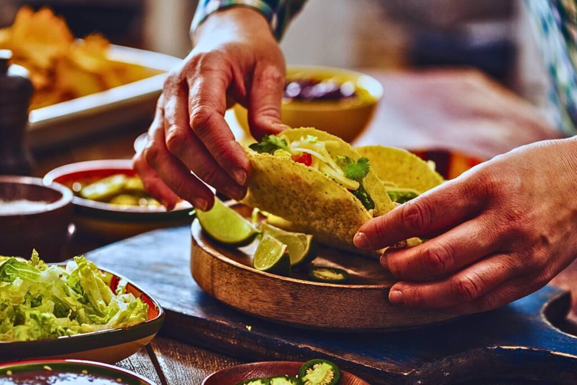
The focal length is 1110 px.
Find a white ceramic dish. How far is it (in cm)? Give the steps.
Location: (102, 103)
Opposite edges: (29, 142), (181, 59)
Size in the image = sqrt((181 - 29)^2 + (142 - 59)^2) = 173 px
Actual size ≈ 21.0 cm
Distance from the camera = focal length * actual size / size in the image = 1110 * 21.0 / 173 = 134.7 cm
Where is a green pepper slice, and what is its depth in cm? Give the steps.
Location: (328, 274)
Opposite edges: (309, 272), (347, 277)
Size in the image = sqrt((347 - 309)^2 + (277 - 272)^2) = 38 px
Actual size ≈ 3.0 cm
Distance from the camera = focal length * actual size / size in the image = 1110 * 3.0 / 38 = 87.6 cm
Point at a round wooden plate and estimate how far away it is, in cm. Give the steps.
Location: (301, 291)
Opposite edges: (190, 264), (453, 317)
Size in the image = sqrt((453 - 190)^2 + (317 - 264)^2) = 268 px
Actual size ≈ 20.0 cm
Distance from the camera = focal length * actual size / size in the image = 1110 * 20.0 / 268 = 82.8 cm
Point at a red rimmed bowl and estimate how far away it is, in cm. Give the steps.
Location: (110, 212)
Opposite edges: (46, 174), (189, 221)
Size in the image = sqrt((189 - 46)^2 + (221 - 174)^2) = 151 px
Actual size ≈ 14.5 cm
Distance from the camera = focal length * actual size / size in the image = 1110 * 14.5 / 151 = 106.6 cm
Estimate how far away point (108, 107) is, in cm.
135.8
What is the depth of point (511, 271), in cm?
79.4
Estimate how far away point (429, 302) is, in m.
0.803
